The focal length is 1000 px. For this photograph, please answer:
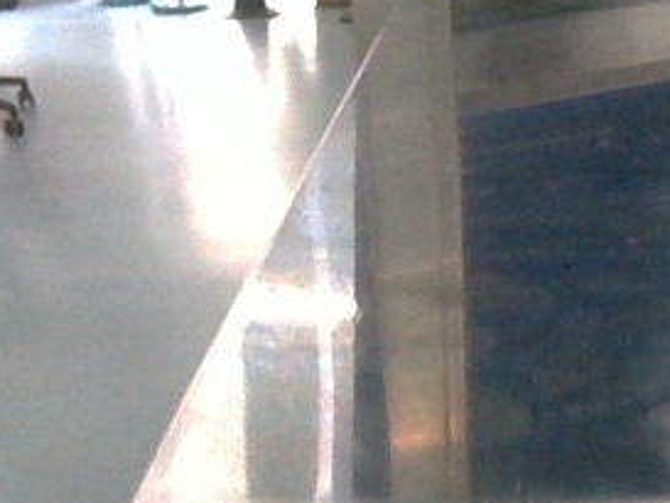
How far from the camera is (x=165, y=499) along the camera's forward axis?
174 mm

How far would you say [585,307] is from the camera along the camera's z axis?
0.232m

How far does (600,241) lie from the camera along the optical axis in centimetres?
26.9

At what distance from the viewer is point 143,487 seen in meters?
0.178

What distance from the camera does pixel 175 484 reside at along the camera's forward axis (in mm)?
178

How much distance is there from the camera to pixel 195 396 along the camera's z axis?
206 millimetres
